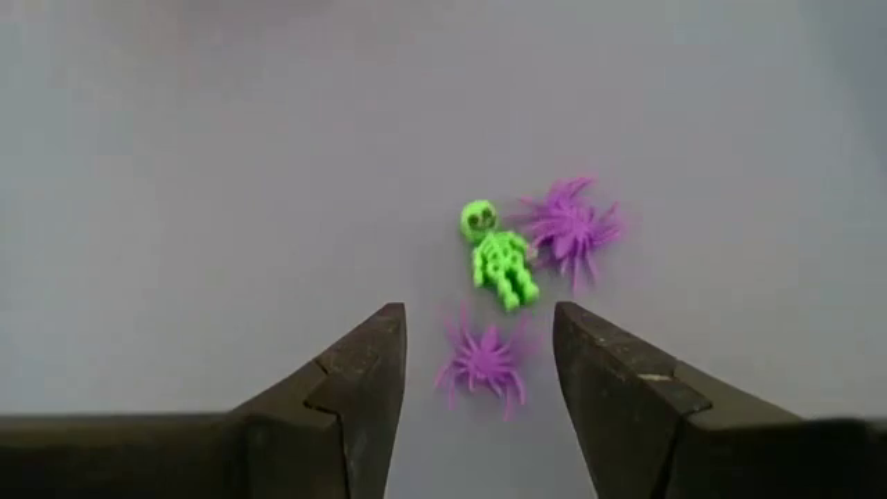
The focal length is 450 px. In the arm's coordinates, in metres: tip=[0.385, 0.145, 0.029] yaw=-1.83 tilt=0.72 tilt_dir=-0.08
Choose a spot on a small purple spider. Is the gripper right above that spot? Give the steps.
Small purple spider: at (485, 361)
Where the gripper would land: (494, 343)
Gap right in the image ~ -0.003 m
Gap up in the image ~ -0.005 m
Image right, in the arm's axes = (cos(yaw), sin(yaw)) = (cos(-1.83), sin(-1.83)) = (-0.256, -0.967)
Image up, in the arm's axes = (-sin(yaw), cos(yaw)) = (0.967, -0.256)
Move = gap right * image right + gap up * image up = -0.003 * (-0.256, -0.967) + (-0.005) * (0.967, -0.256) = (-0.004, 0.004) m
New position = tip + move = (0.385, 0.145) + (-0.004, 0.004) = (0.381, 0.149) m
Distance to move = sqrt((-0.004)**2 + 0.004**2) = 0.006 m
Lined up (within 0.02 m)? 0.006 < 0.02, so yes
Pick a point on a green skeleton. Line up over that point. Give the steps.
Green skeleton: at (501, 251)
Where the gripper would land: (494, 343)
Gap right in the image ~ 0.003 m
Gap up in the image ~ 0.027 m
Image right, in the arm's axes = (cos(yaw), sin(yaw)) = (cos(-1.83), sin(-1.83)) = (-0.256, -0.967)
Image up, in the arm's axes = (-sin(yaw), cos(yaw)) = (0.967, -0.256)
Move = gap right * image right + gap up * image up = 0.003 * (-0.256, -0.967) + 0.027 * (0.967, -0.256) = (0.025, -0.010) m
New position = tip + move = (0.385, 0.145) + (0.025, -0.010) = (0.410, 0.135) m
Distance to move = sqrt(0.025**2 + (-0.010)**2) = 0.027 m
Lined up before the move (within 0.02 m)? 0.027 >= 0.02, so no
